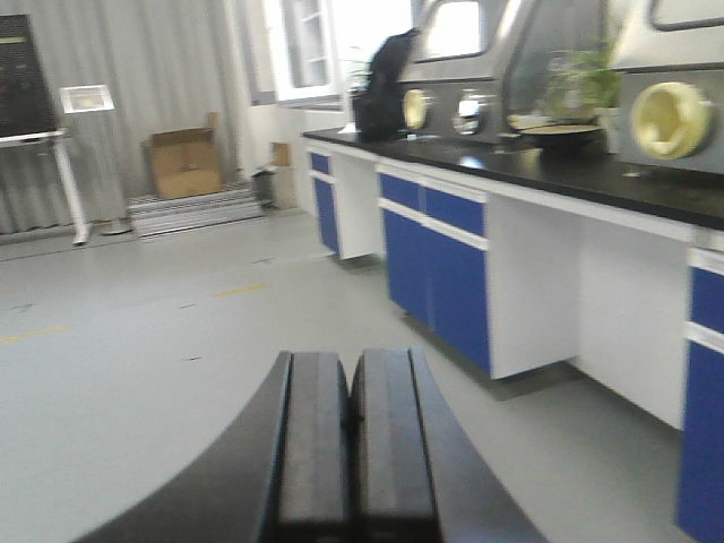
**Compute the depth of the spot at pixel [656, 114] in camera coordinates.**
About 113.6 centimetres

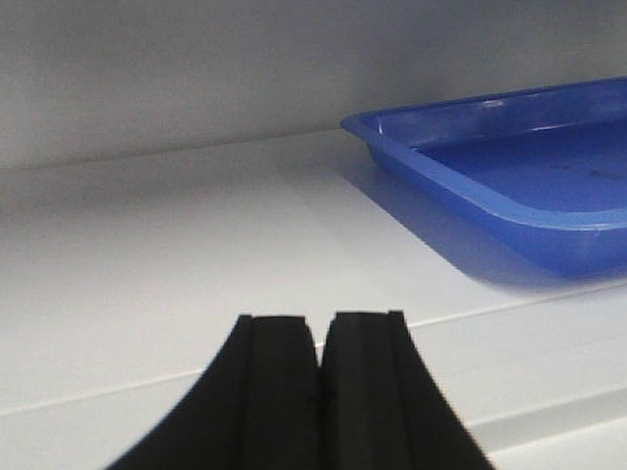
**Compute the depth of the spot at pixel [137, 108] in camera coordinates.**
About 53.1 centimetres

